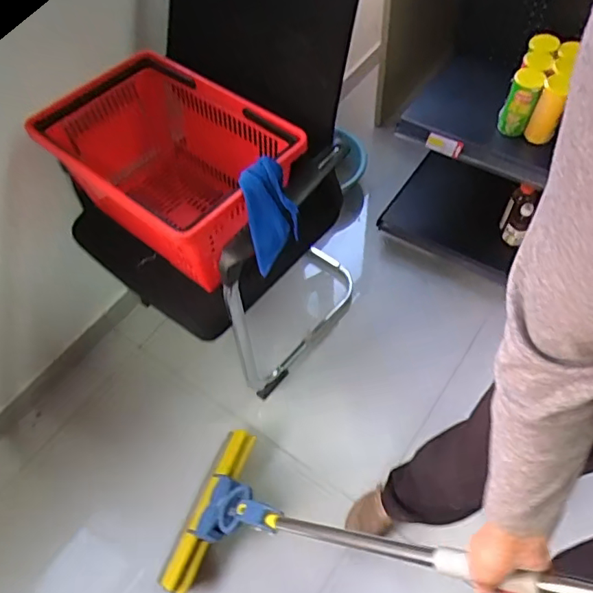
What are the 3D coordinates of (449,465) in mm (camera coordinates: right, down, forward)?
(265, 292, 899)

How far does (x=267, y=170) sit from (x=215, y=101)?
23.9 cm

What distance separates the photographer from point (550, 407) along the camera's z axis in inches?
16.37

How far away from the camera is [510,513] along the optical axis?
49.9cm

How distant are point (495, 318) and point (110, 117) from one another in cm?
108.7

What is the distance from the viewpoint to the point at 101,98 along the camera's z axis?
3.576ft

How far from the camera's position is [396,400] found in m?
1.419

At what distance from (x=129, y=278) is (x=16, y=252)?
0.325 m

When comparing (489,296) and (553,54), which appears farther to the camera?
(489,296)

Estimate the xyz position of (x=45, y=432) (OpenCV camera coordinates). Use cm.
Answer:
(-67.1, 36.3, 139.1)

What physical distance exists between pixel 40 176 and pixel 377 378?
0.974 meters

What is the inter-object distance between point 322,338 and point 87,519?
0.794m

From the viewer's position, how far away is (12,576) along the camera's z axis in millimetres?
1252

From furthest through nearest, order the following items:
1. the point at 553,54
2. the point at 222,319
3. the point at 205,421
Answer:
the point at 205,421 > the point at 553,54 > the point at 222,319

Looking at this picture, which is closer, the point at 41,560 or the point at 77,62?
the point at 77,62

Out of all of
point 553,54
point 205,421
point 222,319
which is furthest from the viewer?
point 205,421

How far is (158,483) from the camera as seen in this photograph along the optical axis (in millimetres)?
1466

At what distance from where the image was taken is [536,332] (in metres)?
0.384

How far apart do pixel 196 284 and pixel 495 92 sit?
3.124ft

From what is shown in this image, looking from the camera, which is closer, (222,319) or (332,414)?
(222,319)

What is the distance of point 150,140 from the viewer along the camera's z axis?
44.88 inches

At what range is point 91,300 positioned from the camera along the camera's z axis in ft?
4.468

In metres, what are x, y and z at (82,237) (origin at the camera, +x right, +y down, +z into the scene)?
(-0.463, -0.127, 1.125)
